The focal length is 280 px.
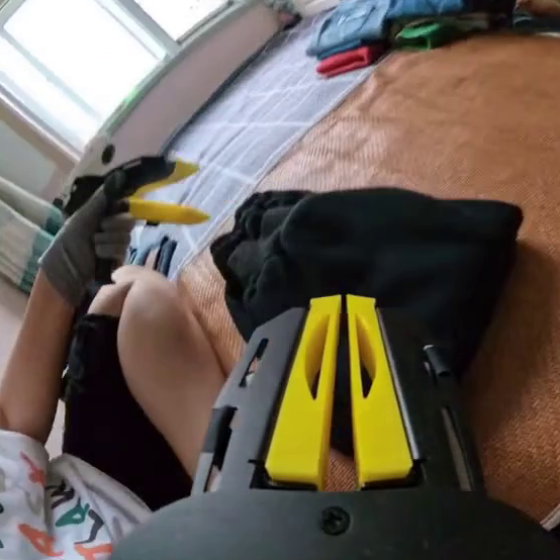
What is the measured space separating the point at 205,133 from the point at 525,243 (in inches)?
55.90

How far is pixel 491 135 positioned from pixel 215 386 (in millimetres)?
518

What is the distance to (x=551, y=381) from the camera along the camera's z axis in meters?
0.143

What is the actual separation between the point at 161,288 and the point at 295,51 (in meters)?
1.448

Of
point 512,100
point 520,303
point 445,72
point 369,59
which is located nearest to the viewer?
point 520,303

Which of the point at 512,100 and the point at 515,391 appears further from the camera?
the point at 512,100

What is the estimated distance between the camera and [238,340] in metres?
0.417

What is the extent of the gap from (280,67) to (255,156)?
835 mm

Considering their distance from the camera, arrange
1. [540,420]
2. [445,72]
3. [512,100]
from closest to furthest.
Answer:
[540,420] < [512,100] < [445,72]

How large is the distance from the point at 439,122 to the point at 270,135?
1.664 ft

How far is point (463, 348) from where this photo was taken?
0.598 ft

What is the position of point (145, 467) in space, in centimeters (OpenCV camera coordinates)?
(-19.6, 23.7, 31.6)

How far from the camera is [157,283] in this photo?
18.10 inches

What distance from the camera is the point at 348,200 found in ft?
0.913

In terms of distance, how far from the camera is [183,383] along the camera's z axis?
1.188 feet

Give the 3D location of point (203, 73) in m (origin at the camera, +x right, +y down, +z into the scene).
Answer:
(-0.596, -1.372, 1.652)

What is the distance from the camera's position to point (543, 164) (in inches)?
8.74

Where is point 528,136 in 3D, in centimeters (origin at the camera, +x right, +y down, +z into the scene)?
(31.1, -20.5, 25.1)

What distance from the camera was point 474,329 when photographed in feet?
0.605

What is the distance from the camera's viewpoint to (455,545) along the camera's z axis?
0.097 feet

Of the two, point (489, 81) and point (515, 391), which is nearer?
point (515, 391)

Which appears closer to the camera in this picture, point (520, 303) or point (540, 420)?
point (540, 420)

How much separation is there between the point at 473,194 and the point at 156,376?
0.466 m
